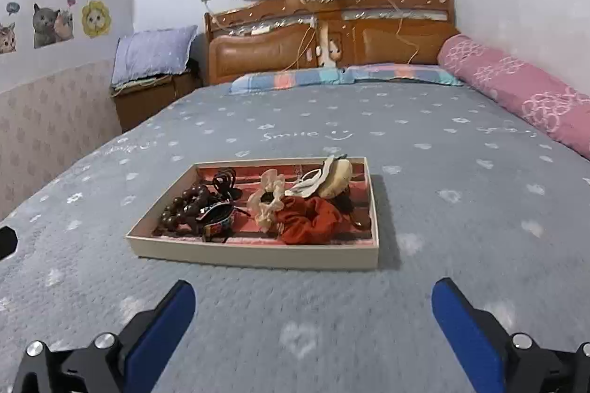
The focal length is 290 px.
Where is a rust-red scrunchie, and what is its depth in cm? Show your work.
Position in the image: (310, 221)
Edge pixels: (277, 220), (341, 220)
Apparent size = 341 - 277 = 64 px
Real size ≈ 8.1 cm
Distance from the camera = focal length · real size / apparent size = 290 · 8.1 / 64 = 36.7 cm
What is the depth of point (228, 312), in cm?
27.1
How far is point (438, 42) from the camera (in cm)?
157.4
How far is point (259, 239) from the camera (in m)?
0.369
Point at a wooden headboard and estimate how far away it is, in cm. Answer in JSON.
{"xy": [354, 24], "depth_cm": 167.9}
